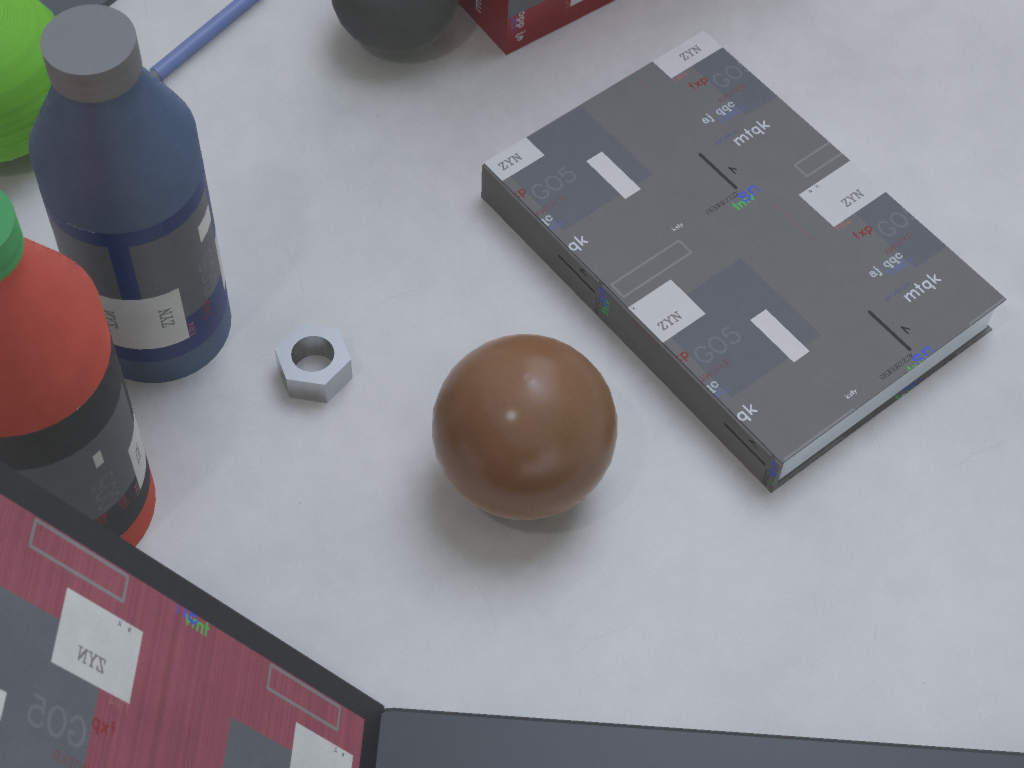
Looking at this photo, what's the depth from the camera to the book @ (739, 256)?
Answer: About 0.686 meters
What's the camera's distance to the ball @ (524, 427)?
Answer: About 0.595 meters
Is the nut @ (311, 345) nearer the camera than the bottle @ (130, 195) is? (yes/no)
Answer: No
